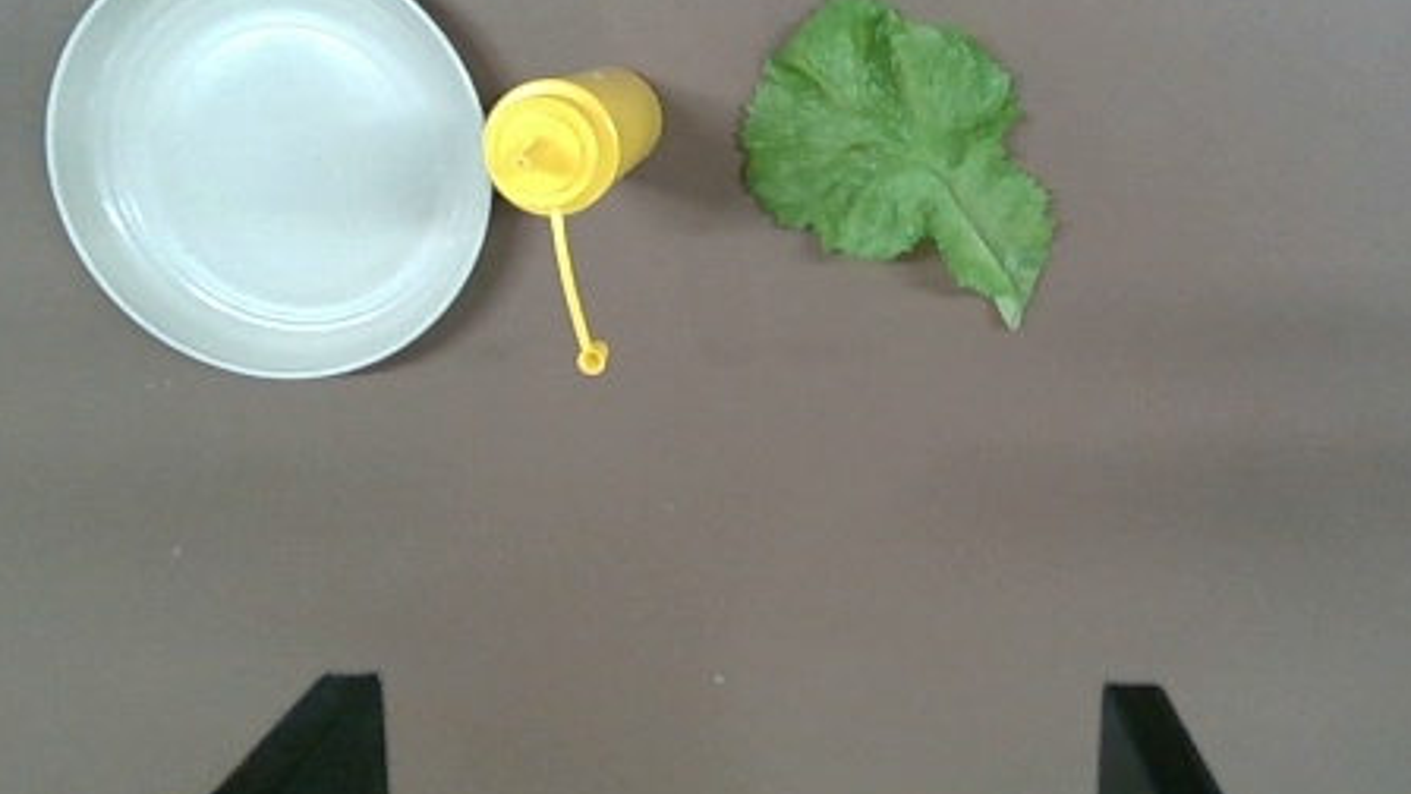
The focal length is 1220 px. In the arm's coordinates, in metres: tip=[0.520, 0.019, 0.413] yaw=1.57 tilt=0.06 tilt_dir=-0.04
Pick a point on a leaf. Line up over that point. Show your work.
Leaf: pixel (877, 121)
Going straight down, the gripper lands at: (802, 237)
Error right in the picture ≈ 0.034 m
Error up in the picture ≈ 0.054 m
Picture right, in the arm's axes = (cos(yaw), sin(yaw)) = (cos(1.57), sin(1.57)) = (0.001, 1.000)
Picture up, in the arm's axes = (-sin(yaw), cos(yaw)) = (-1.000, 0.001)
Move = error right × picture right + error up × picture up = 0.034 × (0.001, 1.000) + 0.054 × (-1.000, 0.001) = (-0.054, 0.034) m
Goal = tip + move = (0.520, 0.019) + (-0.054, 0.034) = (0.466, 0.053) m
Distance to move = √((-0.054)² + 0.034²) = 0.064 m
Lined up before moving (within 0.02 m)? 0.064 ≥ 0.02, so no
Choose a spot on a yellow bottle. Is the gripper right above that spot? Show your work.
Yellow bottle: pixel (562, 137)
Going straight down, the gripper lands at: (802, 237)
Error right in the picture ≈ -0.078 m
Error up in the picture ≈ 0.059 m
Picture right, in the arm's axes = (cos(yaw), sin(yaw)) = (cos(1.57), sin(1.57)) = (0.001, 1.000)
Picture up, in the arm's axes = (-sin(yaw), cos(yaw)) = (-1.000, 0.001)
Move = error right × picture right + error up × picture up = -0.078 × (0.001, 1.000) + 0.059 × (-1.000, 0.001) = (-0.059, -0.078) m
Goal = tip + move = (0.520, 0.019) + (-0.059, -0.078) = (0.461, -0.059) m
Distance to move = √((-0.059)² + (-0.078)²) = 0.098 m
Lined up (within 0.02 m)? 0.098 ≥ 0.02, so no
